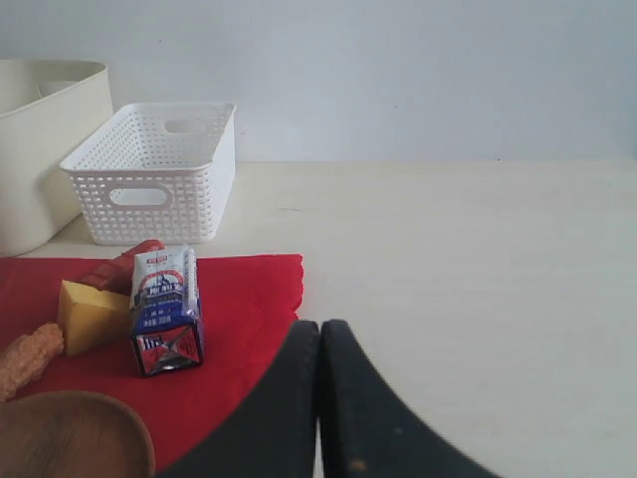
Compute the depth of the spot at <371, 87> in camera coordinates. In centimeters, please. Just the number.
64.2

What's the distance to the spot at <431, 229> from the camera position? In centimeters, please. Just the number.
54.0

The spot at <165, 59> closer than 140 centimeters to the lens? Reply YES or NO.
YES

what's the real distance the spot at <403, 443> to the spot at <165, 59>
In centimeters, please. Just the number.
64.6

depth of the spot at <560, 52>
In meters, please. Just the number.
0.612

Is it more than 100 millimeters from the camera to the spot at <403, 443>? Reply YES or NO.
NO

